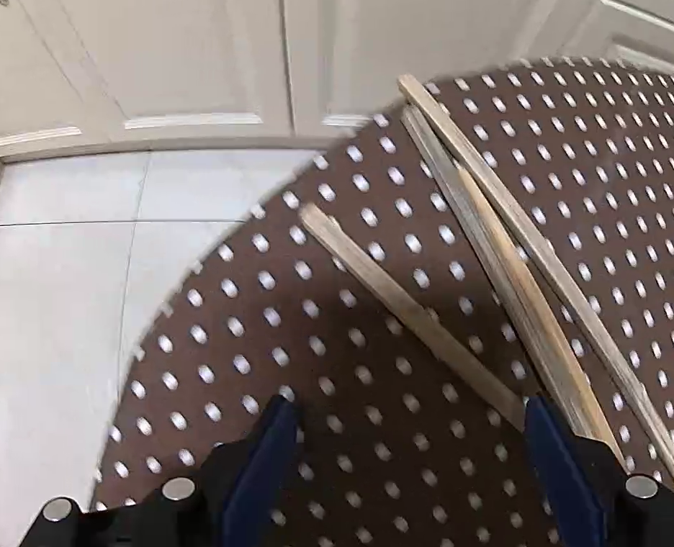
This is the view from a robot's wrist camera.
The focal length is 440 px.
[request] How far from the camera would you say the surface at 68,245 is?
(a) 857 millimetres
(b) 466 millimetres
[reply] (a) 857 millimetres
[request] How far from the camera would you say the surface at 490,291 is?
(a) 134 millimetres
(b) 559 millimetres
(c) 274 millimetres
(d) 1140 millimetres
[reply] (a) 134 millimetres
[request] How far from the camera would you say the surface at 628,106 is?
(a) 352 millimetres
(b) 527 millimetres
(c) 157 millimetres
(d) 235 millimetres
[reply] (c) 157 millimetres
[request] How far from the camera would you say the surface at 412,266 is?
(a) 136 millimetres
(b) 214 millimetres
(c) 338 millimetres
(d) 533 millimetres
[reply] (a) 136 millimetres
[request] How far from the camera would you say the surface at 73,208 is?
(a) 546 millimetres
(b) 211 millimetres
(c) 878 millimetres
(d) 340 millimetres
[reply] (c) 878 millimetres
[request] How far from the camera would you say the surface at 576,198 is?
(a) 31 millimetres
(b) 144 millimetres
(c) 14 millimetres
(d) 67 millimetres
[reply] (b) 144 millimetres
